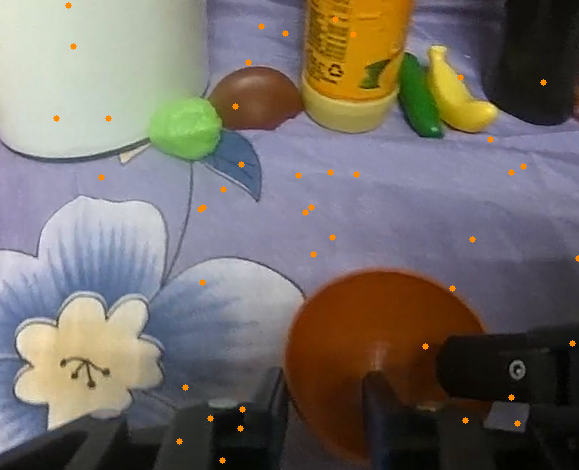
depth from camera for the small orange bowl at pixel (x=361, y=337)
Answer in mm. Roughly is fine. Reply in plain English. Somewhere near 165 mm.
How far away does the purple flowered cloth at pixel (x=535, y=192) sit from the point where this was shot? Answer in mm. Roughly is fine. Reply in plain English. It's about 270 mm away.
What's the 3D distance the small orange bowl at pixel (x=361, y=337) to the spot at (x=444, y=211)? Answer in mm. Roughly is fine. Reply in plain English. ~117 mm
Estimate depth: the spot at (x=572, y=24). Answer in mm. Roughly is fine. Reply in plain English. 263 mm, roughly.
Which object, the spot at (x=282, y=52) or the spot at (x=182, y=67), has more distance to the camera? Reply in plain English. The farther one is the spot at (x=282, y=52).
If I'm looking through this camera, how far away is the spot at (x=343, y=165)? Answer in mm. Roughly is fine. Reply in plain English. It's roughly 276 mm from the lens.
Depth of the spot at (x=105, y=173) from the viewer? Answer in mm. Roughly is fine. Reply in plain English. Looks like 272 mm.
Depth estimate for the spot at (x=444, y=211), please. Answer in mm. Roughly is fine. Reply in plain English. Roughly 259 mm from the viewpoint.
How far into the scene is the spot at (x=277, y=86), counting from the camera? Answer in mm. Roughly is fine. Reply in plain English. Roughly 290 mm from the viewpoint.
